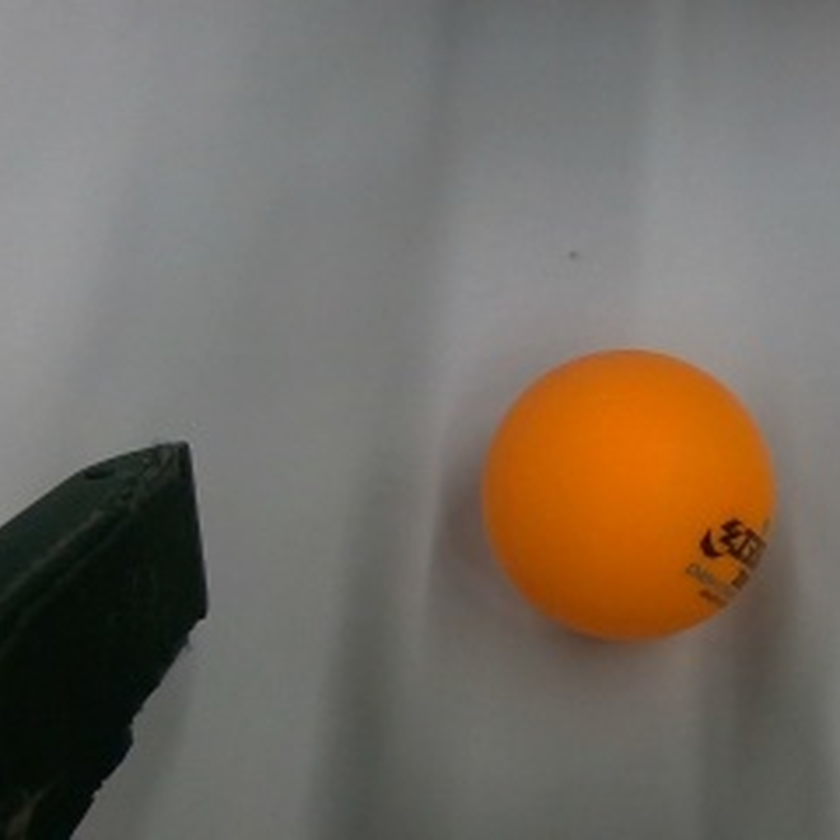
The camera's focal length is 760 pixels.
Depth to the white table near (x=288, y=211), please. Measure in cm. -> ~14.9 cm
To pick up the orange ball near (x=628, y=491), how wide is it across (cm)? -> ~3.7 cm
How far off is the orange ball near (x=628, y=491) from whoever took this picture (cm)? -> ~9.3 cm
